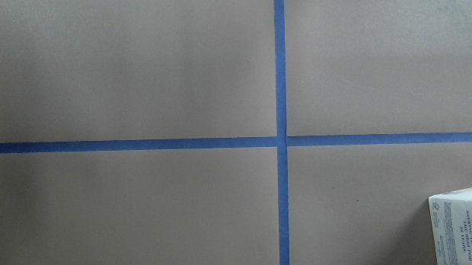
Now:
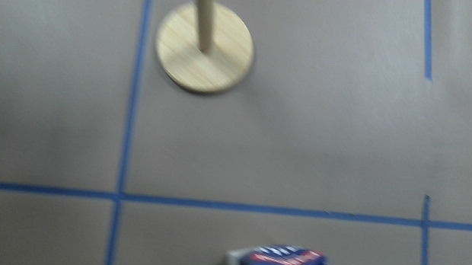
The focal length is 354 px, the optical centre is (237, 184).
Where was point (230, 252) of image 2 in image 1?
[430, 196]
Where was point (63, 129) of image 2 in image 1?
[198, 61]
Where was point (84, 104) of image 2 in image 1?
[218, 25]
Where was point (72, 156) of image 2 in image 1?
[216, 96]
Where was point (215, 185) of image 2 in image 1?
[402, 112]
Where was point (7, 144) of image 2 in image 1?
[133, 90]
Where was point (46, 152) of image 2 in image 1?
[183, 95]
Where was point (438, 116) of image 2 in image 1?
out of view
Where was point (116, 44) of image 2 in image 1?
out of view
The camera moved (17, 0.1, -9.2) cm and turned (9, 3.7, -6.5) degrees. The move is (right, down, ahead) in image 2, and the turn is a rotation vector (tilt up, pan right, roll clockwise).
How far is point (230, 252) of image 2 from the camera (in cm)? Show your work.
In image 1: (430, 196)
Lens distortion: small
With the camera's turn undone = (430, 196) rotated by (-9, -3.7, 6.5) degrees = (400, 272)
Parallax in x = 400 - 230 = 170 px
Pixels from centre = 400 - 237 = 163 px
Depth = (focal length × move right - pixels from centre × move ahead) / parallax = (354 × 17 - 163 × (-9.2)) / 170 = (6018 - (-1499.6)) / 170 = 7517.6 / 170 = 44.2 cm
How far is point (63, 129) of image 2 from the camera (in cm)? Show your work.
In image 1: (198, 61)
Lens distortion: small
With the camera's turn undone = (198, 61) rotated by (-9, -3.7, 6.5) degrees = (187, 115)
Parallax in x = 187 - 63 = 124 px
Pixels from centre = 187 - 237 = -50 px
Depth = (focal length × move right - pixels from centre × move ahead) / parallax = (354 × 17 - (-50) × (-9.2)) / 124 = (6018 - 460) / 124 = 5558 / 124 = 44.8 cm
